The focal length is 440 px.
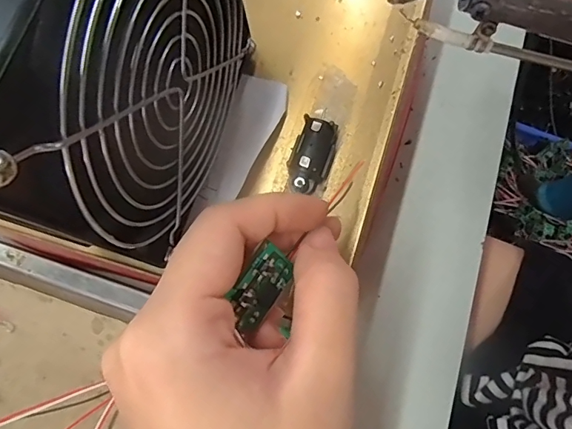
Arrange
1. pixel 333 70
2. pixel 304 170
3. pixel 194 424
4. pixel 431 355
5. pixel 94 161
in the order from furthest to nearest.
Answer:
1. pixel 431 355
2. pixel 333 70
3. pixel 304 170
4. pixel 94 161
5. pixel 194 424

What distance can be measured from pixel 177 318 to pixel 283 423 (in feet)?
0.13

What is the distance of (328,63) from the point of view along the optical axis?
21.8cm

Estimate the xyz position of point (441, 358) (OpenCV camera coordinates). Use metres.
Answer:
(0.087, 0.079, 0.238)

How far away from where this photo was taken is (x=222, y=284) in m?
0.13

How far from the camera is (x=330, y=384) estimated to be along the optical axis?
4.97 inches

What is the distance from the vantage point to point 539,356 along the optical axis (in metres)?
0.33

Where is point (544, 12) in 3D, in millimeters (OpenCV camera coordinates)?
(87, -68, 138)

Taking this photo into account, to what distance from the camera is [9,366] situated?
0.845 ft

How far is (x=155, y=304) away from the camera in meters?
0.12

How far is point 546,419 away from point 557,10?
0.819 feet

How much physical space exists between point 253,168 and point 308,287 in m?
0.09

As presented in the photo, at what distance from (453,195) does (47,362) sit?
0.25m

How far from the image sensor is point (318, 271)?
0.14 m

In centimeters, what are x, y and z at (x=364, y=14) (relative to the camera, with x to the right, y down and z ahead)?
(4.1, -10.4, 22.2)

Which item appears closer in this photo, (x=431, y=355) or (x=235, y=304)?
(x=235, y=304)

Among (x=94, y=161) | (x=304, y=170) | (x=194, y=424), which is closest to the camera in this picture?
(x=194, y=424)

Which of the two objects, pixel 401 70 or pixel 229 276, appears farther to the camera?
pixel 401 70

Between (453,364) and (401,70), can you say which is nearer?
(401,70)

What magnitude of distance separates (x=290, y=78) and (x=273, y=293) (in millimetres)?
115

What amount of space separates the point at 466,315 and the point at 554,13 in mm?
161

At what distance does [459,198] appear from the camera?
256 millimetres

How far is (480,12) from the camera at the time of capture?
5.47 inches
